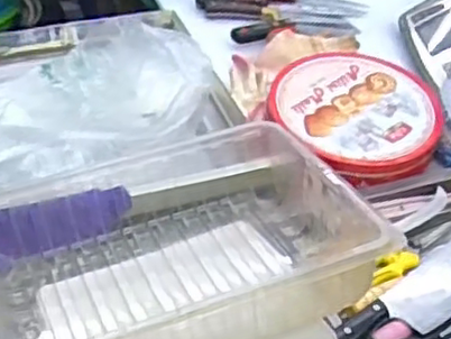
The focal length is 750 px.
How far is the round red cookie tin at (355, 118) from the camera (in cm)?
99.4
